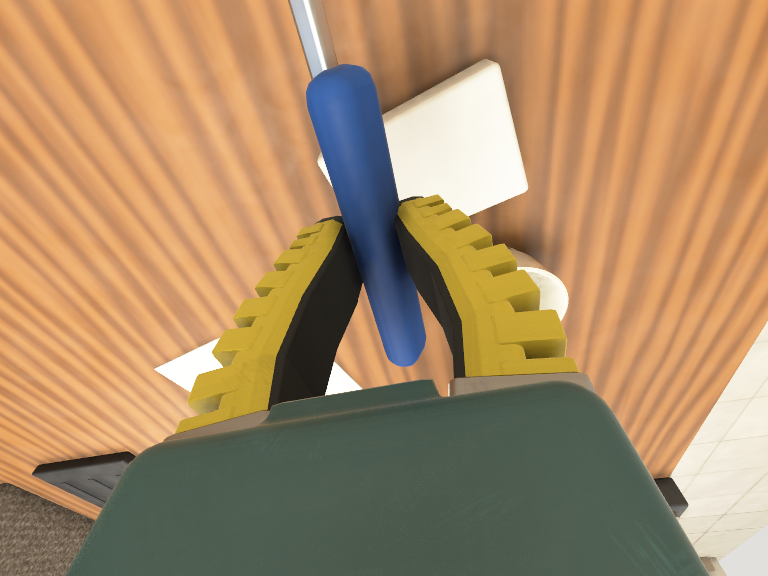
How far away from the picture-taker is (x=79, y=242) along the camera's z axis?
30.6 cm

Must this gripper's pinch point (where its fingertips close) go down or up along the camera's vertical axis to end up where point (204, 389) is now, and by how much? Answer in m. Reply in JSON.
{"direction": "down", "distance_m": 0.042}

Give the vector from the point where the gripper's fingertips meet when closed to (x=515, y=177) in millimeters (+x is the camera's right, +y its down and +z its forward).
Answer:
(97, -61, 103)

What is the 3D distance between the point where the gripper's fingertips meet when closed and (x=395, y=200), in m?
0.02

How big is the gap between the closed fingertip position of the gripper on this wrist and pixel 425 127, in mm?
123

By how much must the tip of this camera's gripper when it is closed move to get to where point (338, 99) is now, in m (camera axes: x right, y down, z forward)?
(-0.010, -0.035, -0.044)

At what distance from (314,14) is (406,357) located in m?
0.13

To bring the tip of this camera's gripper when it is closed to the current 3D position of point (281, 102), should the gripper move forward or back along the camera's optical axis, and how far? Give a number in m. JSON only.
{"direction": "forward", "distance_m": 0.098}

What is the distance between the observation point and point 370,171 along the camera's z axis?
0.358 ft

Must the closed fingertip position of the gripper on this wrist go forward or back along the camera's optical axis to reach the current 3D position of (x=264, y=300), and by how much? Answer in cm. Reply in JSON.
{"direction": "back", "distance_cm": 3.9}

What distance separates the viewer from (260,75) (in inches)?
8.95

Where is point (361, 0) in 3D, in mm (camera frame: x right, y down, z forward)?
(-14, -173, 204)

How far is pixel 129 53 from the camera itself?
219 mm

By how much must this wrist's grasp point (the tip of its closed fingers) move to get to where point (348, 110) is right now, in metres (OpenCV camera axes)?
(-0.008, -0.033, -0.042)

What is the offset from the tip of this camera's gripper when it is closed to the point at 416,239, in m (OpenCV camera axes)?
(0.013, 0.003, -0.030)

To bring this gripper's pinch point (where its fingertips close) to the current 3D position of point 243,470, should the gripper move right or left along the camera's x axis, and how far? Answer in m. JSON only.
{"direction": "left", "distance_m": 0.018}

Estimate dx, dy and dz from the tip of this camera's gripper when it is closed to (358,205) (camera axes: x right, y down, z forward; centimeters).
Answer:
(-0.6, -1.0, -2.5)

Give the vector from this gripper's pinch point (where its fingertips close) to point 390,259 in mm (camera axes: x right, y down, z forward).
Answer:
(5, 7, -10)

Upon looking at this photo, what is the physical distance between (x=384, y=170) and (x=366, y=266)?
0.04 m
